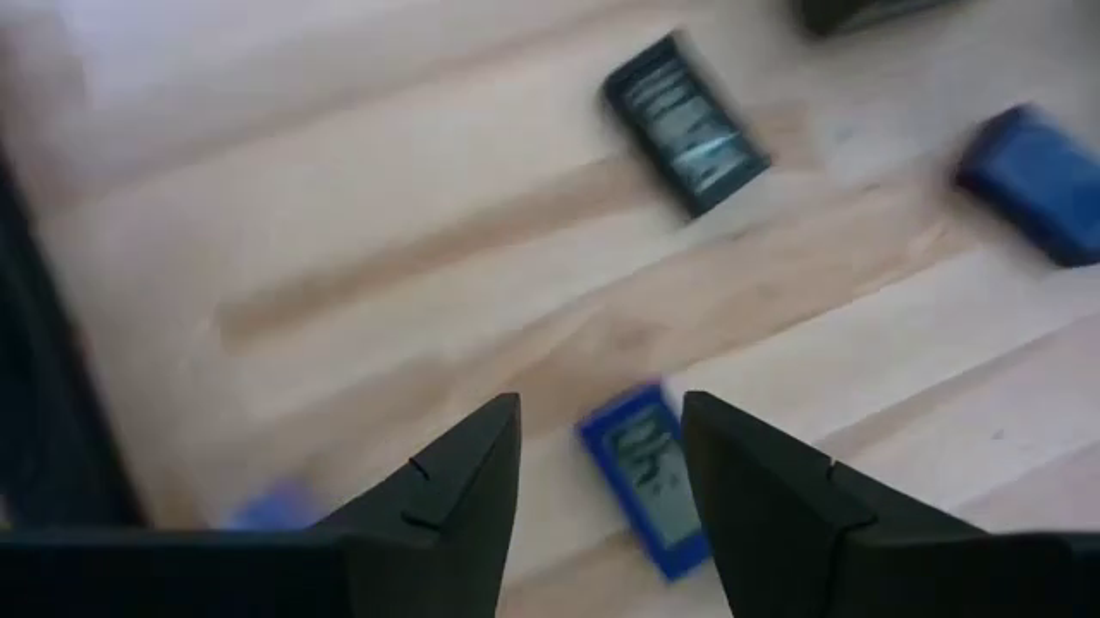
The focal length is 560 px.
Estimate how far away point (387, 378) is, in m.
0.197
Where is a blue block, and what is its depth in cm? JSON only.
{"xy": [1032, 158], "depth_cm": 20.9}
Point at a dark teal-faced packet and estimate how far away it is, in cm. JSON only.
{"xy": [686, 124], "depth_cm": 20.0}
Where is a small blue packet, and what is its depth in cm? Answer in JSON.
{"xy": [647, 481], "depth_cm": 19.4}
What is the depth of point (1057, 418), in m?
0.220
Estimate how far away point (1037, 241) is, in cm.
21.6
